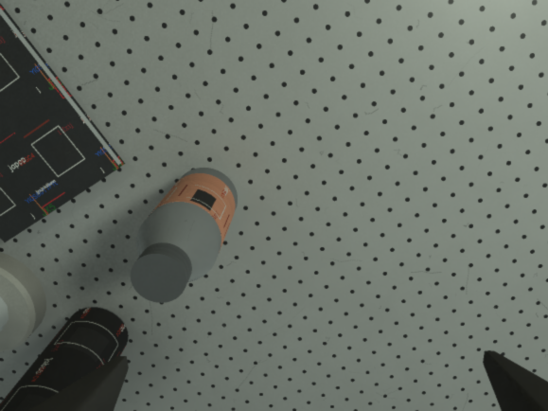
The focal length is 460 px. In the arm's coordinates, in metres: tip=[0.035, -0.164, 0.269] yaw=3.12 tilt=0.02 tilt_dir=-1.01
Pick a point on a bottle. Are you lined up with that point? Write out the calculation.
Bottle: at (184, 234)
Going straight down, the gripper lands at: (306, 155)
Error right in the image ≈ -0.071 m
Error up in the image ≈ -0.019 m
Image right, in the arm's axes = (cos(yaw), sin(yaw)) = (cos(3.12), sin(3.12)) = (-1.000, 0.022)
Image up, in the arm's axes = (-sin(yaw), cos(yaw)) = (-0.022, -1.000)
Move = error right × image right + error up × image up = -0.071 × (-1.000, 0.022) + (-0.019) × (-0.022, -1.000) = (0.071, 0.017) m
New position = tip + move = (0.035, -0.164) + (0.071, 0.017) = (0.106, -0.147) m
Length of the move = √(0.071² + 0.017²) = 0.073 m
Lined up (within 0.02 m)? 0.073 ≥ 0.02, so no
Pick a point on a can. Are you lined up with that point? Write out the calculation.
Can: at (69, 357)
Going straight down, the gripper lands at: (306, 155)
Error right in the image ≈ -0.173 m
Error up in the image ≈ -0.132 m
Image right, in the arm's axes = (cos(yaw), sin(yaw)) = (cos(3.12), sin(3.12)) = (-1.000, 0.022)
Image up, in the arm's axes = (-sin(yaw), cos(yaw)) = (-0.022, -1.000)
Move = error right × image right + error up × image up = -0.173 × (-1.000, 0.022) + (-0.132) × (-0.022, -1.000) = (0.176, 0.128) m
New position = tip + move = (0.035, -0.164) + (0.176, 0.128) = (0.211, -0.036) m
Length of the move = √(0.176² + 0.128²) = 0.218 m
Lined up (within 0.02 m)? 0.218 ≥ 0.02, so no
